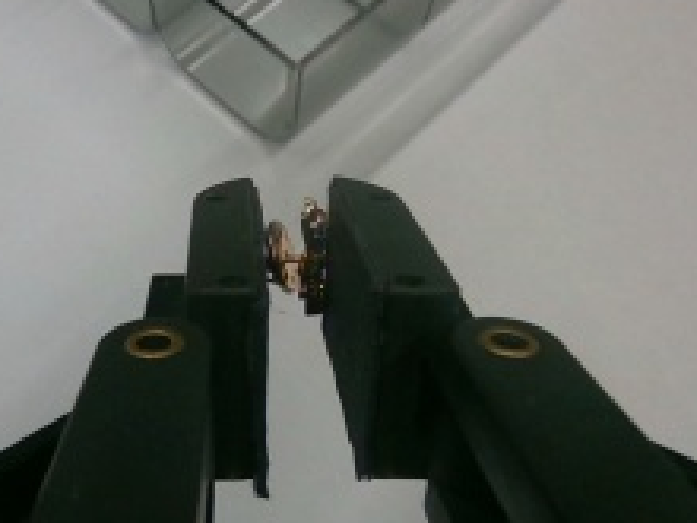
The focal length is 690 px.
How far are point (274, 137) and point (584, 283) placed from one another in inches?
3.99

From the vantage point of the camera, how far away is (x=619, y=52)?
247mm

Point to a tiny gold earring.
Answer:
(286, 258)

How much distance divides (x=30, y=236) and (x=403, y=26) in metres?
0.13

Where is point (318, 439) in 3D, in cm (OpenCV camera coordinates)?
(-0.9, 4.7, 18.4)

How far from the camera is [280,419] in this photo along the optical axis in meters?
0.18

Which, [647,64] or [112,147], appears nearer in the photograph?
[112,147]

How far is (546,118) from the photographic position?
233mm

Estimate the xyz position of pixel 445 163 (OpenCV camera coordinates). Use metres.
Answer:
(0.029, -0.031, 0.223)

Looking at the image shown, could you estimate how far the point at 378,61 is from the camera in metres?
0.23

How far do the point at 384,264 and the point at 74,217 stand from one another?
14.5cm

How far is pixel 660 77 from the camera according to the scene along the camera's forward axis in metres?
0.24

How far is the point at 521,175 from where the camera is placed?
22.4 centimetres

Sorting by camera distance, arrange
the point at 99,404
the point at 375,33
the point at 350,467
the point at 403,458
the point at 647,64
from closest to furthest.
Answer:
1. the point at 99,404
2. the point at 403,458
3. the point at 350,467
4. the point at 375,33
5. the point at 647,64

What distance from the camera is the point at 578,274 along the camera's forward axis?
8.34 inches

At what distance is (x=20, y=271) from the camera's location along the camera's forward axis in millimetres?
192

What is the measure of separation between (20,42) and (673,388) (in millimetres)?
230

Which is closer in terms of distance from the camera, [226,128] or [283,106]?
[283,106]
